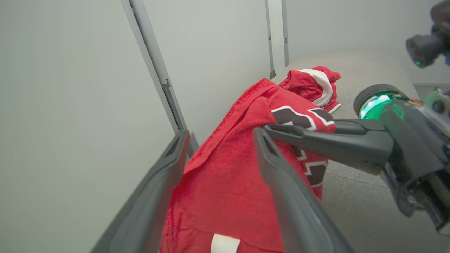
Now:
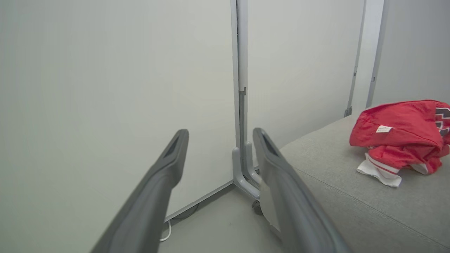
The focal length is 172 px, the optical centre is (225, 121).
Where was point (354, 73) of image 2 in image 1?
[269, 38]
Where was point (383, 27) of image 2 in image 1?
out of view
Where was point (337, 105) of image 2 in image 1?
[263, 71]
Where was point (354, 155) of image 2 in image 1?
hidden
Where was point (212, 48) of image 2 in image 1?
[111, 46]
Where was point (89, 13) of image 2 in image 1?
out of view
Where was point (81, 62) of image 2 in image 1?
out of view
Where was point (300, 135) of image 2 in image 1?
hidden
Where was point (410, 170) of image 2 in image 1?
hidden
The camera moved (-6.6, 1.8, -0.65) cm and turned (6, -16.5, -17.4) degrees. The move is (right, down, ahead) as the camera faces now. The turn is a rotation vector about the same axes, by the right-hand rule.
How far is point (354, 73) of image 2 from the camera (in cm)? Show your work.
Same point in image 1: (269, 38)
Lens distortion: small
Corrected for the turn = (269, 38) rotated by (-6, 16.5, 17.4) degrees = (348, 75)
Shift in x = 348 - 354 = -6 px, too small to triangulate
Depth by eye: about 132.5 cm
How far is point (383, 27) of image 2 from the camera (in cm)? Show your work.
Same point in image 1: out of view, so can't triangulate
Depth by eye: about 108.1 cm
